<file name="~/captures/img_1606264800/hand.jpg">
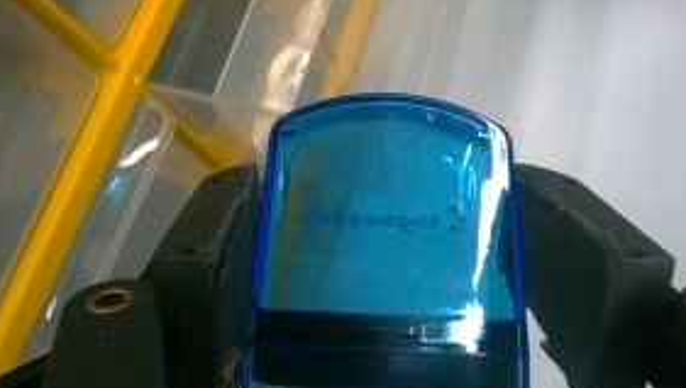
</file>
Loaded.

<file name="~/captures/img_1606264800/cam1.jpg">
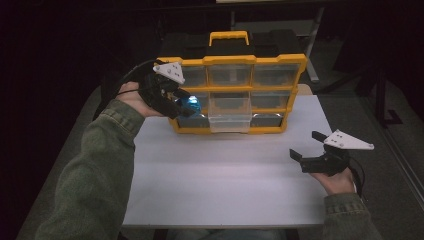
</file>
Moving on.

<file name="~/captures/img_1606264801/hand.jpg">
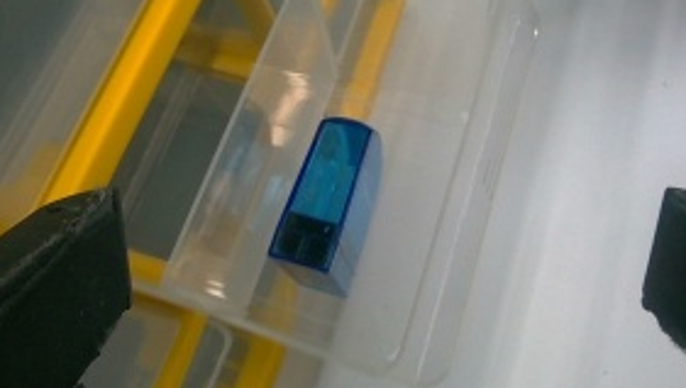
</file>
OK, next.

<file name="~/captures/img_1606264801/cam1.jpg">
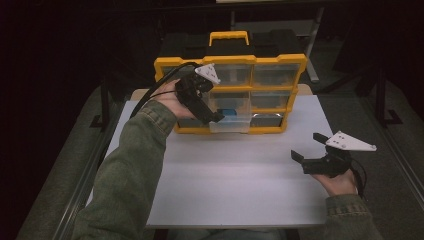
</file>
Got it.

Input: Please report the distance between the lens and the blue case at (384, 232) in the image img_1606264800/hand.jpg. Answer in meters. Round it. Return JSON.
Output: {"answer_m": 0.09}
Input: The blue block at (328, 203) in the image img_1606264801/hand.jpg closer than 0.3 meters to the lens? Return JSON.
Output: {"answer": true}
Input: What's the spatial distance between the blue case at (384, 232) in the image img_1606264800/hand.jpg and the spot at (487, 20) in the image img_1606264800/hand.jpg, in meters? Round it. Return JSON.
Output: {"answer_m": 0.36}
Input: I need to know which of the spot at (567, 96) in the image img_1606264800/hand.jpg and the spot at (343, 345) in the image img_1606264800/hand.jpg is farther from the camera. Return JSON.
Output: {"answer": "spot at (567, 96) in the image img_1606264800/hand.jpg"}
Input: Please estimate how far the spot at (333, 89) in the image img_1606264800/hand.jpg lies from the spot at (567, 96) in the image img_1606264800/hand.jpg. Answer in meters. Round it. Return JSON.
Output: {"answer_m": 0.17}
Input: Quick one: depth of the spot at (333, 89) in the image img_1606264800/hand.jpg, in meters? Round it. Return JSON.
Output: {"answer_m": 0.38}
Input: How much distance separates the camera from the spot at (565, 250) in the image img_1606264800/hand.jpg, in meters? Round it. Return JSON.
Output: {"answer_m": 0.08}
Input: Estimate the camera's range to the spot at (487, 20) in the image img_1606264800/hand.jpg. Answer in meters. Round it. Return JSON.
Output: {"answer_m": 0.40}
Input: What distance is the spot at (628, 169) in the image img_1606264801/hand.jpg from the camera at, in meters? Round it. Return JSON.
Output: {"answer_m": 0.33}
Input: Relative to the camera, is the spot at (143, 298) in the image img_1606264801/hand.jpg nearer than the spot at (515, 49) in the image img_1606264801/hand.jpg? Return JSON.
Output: {"answer": false}
